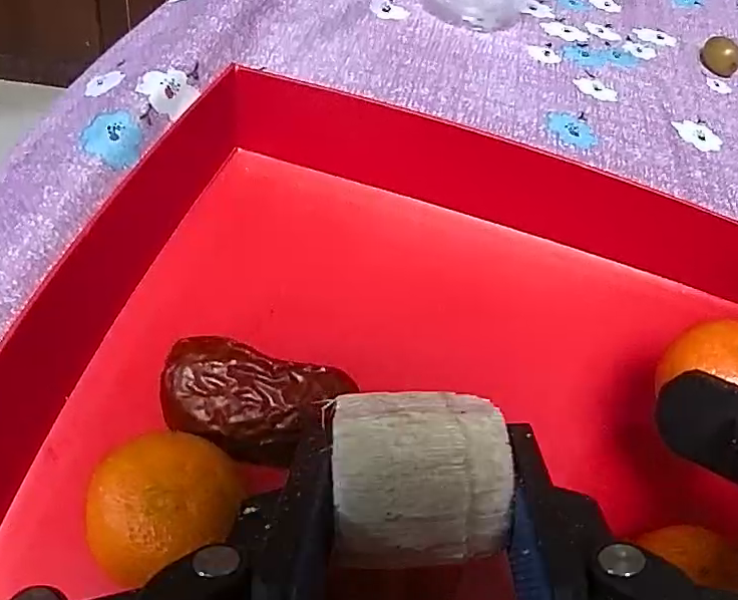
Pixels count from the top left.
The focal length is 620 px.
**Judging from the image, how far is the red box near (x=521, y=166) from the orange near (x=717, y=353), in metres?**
Approx. 0.083 metres.

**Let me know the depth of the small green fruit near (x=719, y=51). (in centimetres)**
Approx. 29.6 centimetres.

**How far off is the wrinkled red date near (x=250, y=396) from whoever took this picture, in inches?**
Approx. 4.9 inches.

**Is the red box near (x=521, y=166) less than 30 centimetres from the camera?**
Yes.

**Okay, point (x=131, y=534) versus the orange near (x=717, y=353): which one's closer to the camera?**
Point (x=131, y=534).

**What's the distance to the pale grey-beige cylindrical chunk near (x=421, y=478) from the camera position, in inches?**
Approx. 3.8 inches.

